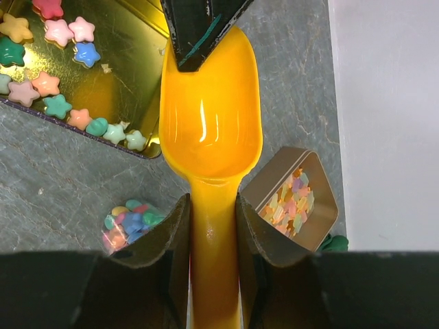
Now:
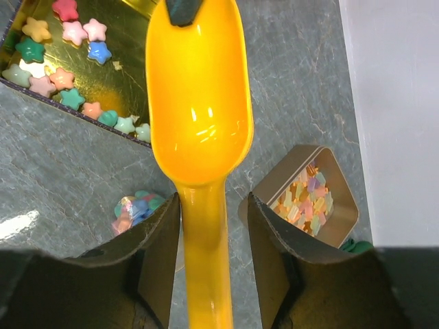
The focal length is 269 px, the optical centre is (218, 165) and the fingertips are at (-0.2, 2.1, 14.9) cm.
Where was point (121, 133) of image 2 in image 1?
[110, 143]
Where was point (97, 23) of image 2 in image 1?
[85, 22]
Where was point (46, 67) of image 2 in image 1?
[28, 70]
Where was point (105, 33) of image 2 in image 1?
[94, 33]
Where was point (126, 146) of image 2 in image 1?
[116, 153]
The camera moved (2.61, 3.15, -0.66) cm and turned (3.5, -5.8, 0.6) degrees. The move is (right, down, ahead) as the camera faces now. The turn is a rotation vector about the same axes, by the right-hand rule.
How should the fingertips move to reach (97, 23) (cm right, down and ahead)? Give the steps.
Match in image 1: (85, 22)
Lens distortion: small
Corrected for the turn = (85, 22) rotated by (-3.5, 5.8, -0.6) degrees = (119, 49)
Parallax in y = 49 - 23 = 26 px
Pixels from centre = 49 - 165 = -116 px
Depth = (focal length * move down - pixels from centre * move ahead) / parallax = (269 * 3.15 - (-116) * (-0.66)) / 26 = (847.35 - 76.56) / 26 = 770.79 / 26 = 29.6 cm
Right of the camera ~ -13.5 cm
Down from the camera ~ -15.8 cm
Offset = (right, down, depth) - fingertips = (-13.5, -15.8, 29.6) - (-0.2, 2.1, 14.9) = (-13.3, -17.9, 14.7) cm
Would closing now pinch that exact spot? no
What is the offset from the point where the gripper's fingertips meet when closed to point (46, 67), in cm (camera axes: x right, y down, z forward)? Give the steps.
Match in image 1: (28, 70)
Lens distortion: small
Corrected for the turn = (28, 70) rotated by (-3.5, 5.8, -0.6) degrees = (68, 95)
Parallax in y = 95 - 67 = 28 px
Pixels from centre = 95 - 165 = -70 px
Depth = (focal length * move down - pixels from centre * move ahead) / parallax = (269 * 3.15 - (-70) * (-0.66)) / 28 = (847.35 - 46.2) / 28 = 801.15 / 28 = 28.6 cm
Right of the camera ~ -18.5 cm
Down from the camera ~ -10.6 cm
Offset = (right, down, depth) - fingertips = (-18.5, -10.6, 28.6) - (-0.2, 2.1, 14.9) = (-18.3, -12.7, 13.7) cm
Would closing now pinch that exact spot? no
